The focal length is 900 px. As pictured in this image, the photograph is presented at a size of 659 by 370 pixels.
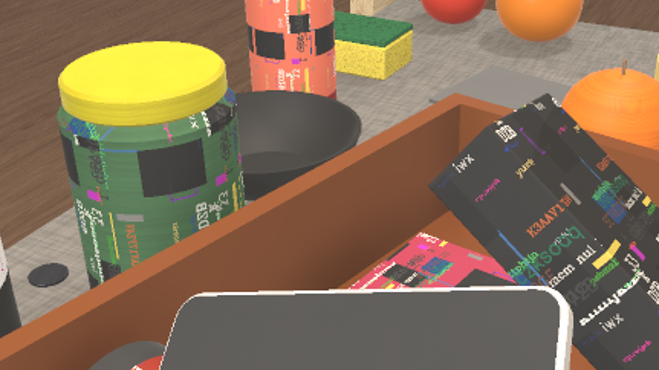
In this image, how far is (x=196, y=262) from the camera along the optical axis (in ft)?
1.370

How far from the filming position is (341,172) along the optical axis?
1.577 feet

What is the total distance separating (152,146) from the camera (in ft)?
1.409

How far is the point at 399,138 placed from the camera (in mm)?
513

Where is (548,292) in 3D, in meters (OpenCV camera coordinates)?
(0.067, 0.033, 0.273)

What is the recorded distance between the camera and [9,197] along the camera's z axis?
8.216 ft

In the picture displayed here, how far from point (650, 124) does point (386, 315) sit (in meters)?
0.338

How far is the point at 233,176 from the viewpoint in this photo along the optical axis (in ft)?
1.539

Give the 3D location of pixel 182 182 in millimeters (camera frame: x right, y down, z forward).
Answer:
(-71, -1, 443)

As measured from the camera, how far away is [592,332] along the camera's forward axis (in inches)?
14.31

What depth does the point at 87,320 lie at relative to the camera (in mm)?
379
